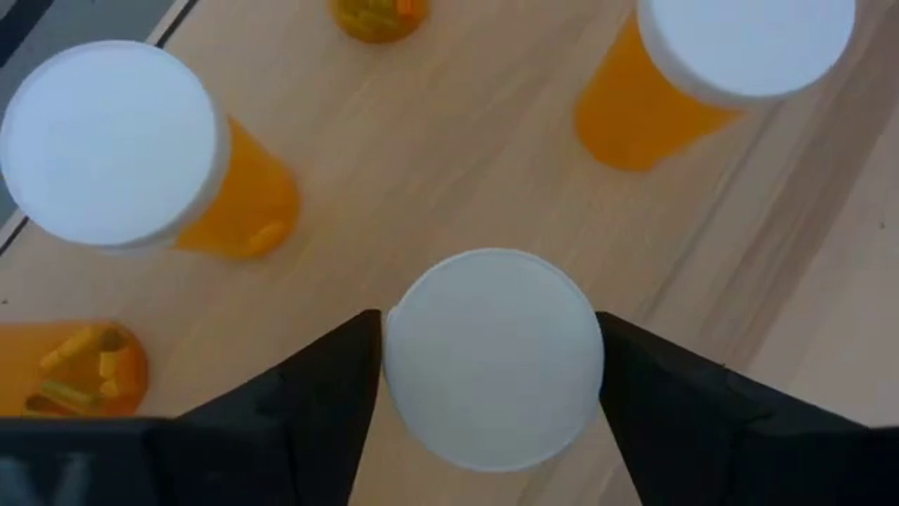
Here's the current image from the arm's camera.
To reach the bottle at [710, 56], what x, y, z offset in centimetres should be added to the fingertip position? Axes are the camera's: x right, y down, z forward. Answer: (4.4, -6.1, -1.5)
